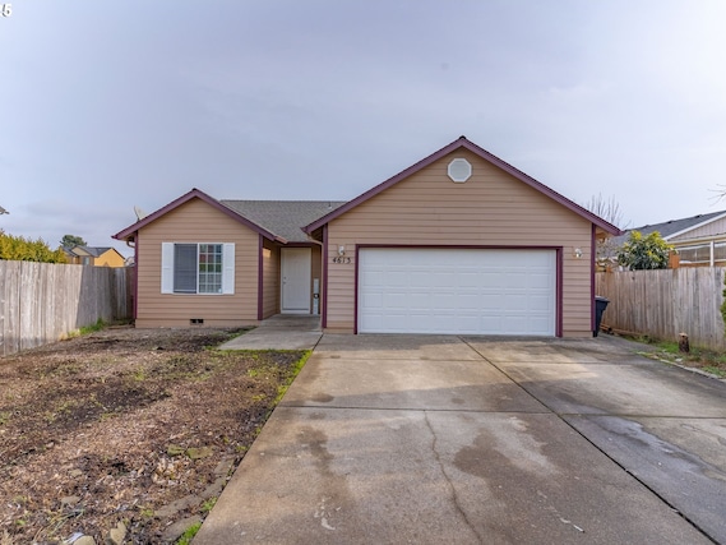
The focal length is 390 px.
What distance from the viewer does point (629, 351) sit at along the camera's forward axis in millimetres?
7971

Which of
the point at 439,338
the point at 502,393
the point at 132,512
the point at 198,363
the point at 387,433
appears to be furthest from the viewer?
the point at 439,338

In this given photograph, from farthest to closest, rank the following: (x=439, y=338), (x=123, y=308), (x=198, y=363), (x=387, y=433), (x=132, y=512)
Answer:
(x=123, y=308) > (x=439, y=338) > (x=198, y=363) > (x=387, y=433) > (x=132, y=512)

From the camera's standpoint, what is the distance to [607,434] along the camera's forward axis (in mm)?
3751

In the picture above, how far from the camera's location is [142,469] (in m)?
2.97

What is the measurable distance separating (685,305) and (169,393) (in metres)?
9.98

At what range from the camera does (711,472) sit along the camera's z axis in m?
3.03

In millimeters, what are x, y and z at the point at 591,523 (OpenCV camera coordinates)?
(1399, 1537, 2377)

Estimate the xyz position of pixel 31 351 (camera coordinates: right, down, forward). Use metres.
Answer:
(-6.45, 1.53, 7.52)

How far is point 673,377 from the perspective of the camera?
19.8ft

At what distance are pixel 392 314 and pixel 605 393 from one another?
17.5 ft

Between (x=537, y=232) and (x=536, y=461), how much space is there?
24.9 ft

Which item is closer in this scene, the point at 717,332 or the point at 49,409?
the point at 49,409

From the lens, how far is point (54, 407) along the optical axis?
14.1 feet

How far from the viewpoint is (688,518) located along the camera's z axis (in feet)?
8.02

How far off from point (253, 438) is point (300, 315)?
9.93 m

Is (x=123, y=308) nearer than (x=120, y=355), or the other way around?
(x=120, y=355)

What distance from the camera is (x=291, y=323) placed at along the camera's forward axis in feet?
37.5

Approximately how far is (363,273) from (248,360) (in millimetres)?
4003

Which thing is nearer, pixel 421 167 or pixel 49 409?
pixel 49 409

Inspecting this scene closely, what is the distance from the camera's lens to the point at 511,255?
32.1ft

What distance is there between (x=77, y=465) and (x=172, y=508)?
111 cm

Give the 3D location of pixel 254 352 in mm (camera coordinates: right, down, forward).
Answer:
(-2048, 1511, 7315)
